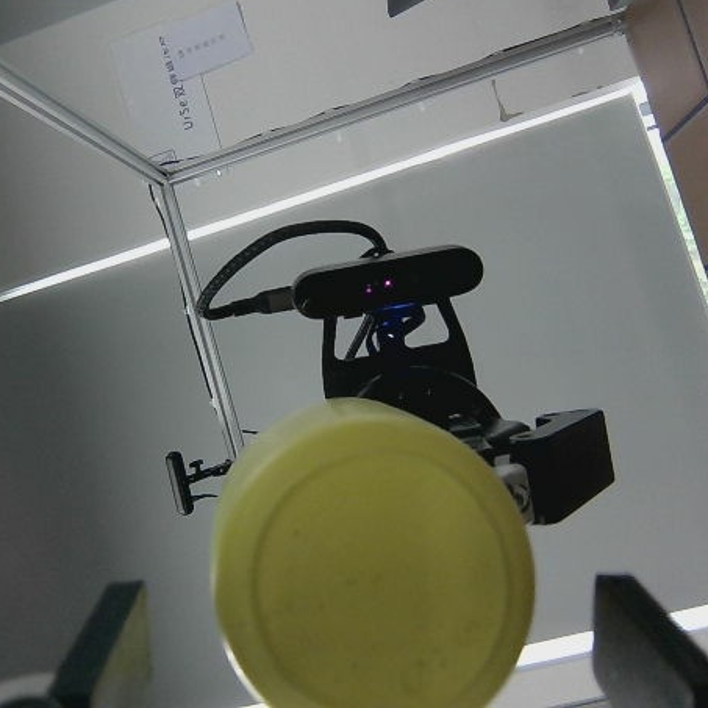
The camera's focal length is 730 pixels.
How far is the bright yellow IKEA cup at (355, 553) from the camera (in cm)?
15.7
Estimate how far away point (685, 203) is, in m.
1.292
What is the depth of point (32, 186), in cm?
278.2
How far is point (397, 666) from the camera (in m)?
0.154
